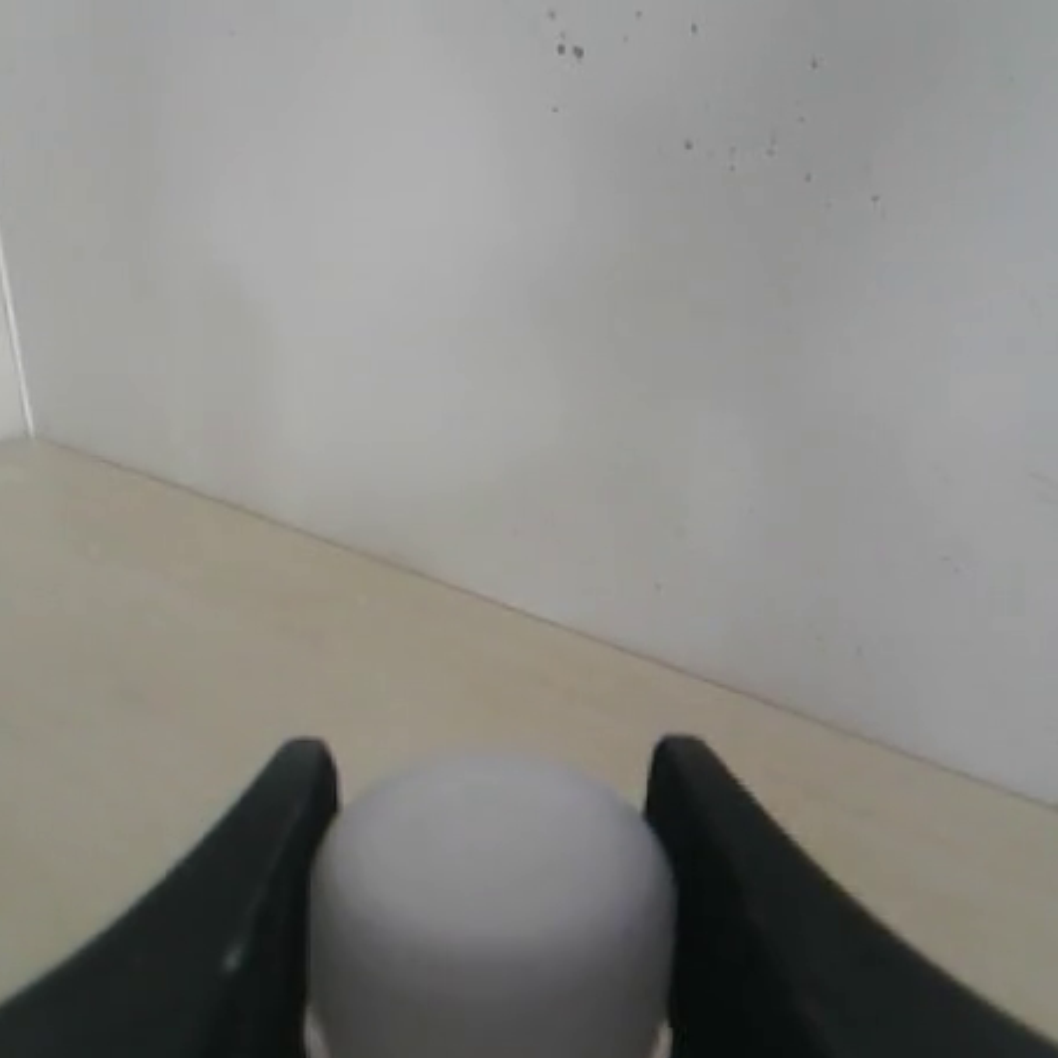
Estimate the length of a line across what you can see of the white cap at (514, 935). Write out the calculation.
Real size ≈ 3.1 cm
Edge pixels: (311, 935), (671, 935)
Apparent size = 671 - 311 = 360 px
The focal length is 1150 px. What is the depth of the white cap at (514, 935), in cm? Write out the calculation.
Distance = focal length * real size / apparent size = 1150 * 3.1 / 360 = 9.9 cm
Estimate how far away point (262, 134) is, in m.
0.710
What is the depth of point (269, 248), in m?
0.744
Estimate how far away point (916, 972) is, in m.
0.078
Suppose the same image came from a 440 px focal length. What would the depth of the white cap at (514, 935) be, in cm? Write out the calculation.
Distance = focal length * real size / apparent size = 440 * 3.1 / 360 = 3.8 cm
